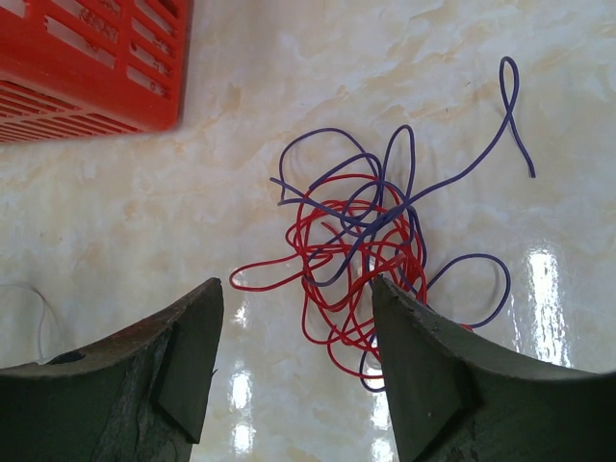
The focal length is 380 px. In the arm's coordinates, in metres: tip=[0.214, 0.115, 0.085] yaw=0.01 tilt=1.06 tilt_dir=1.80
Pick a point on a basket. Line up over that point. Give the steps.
Basket: pixel (92, 67)
Going straight down, the gripper lands at: (347, 286)
Error right in the image ≈ -0.108 m
Error up in the image ≈ 0.109 m
Image right, in the arm's axes = (cos(yaw), sin(yaw)) = (cos(0.01), sin(0.01)) = (1.000, 0.010)
Image up, in the arm's axes = (-sin(yaw), cos(yaw)) = (-0.010, 1.000)
Move = error right × image right + error up × image up = -0.108 × (1.000, 0.010) + 0.109 × (-0.010, 1.000) = (-0.109, 0.108) m
Goal = tip + move = (0.214, 0.115) + (-0.109, 0.108) = (0.105, 0.223) m
Length of the move = √((-0.109)² + 0.108²) = 0.153 m
Already lined up (within 0.02 m)? 0.153 ≥ 0.02, so no
